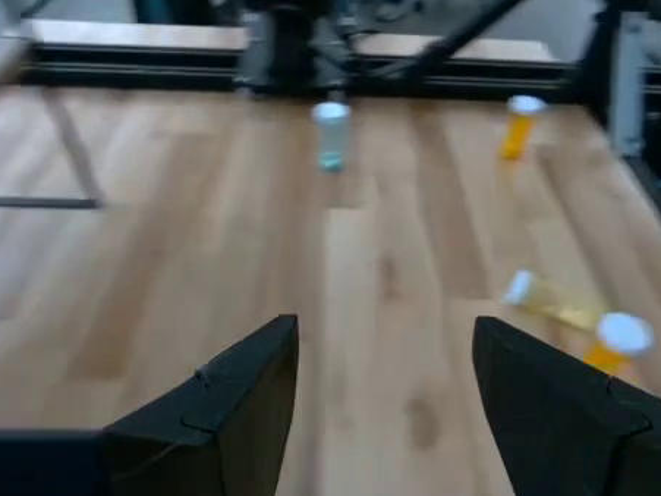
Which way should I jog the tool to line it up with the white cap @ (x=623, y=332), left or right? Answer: right
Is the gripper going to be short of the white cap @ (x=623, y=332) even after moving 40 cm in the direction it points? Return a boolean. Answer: false
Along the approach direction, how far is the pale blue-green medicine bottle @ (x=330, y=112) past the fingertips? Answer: roughly 14.1 in
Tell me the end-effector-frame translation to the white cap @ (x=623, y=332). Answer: right by 5.9 in, down by 3.3 in and forward by 6.0 in
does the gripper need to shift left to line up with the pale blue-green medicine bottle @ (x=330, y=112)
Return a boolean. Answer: true
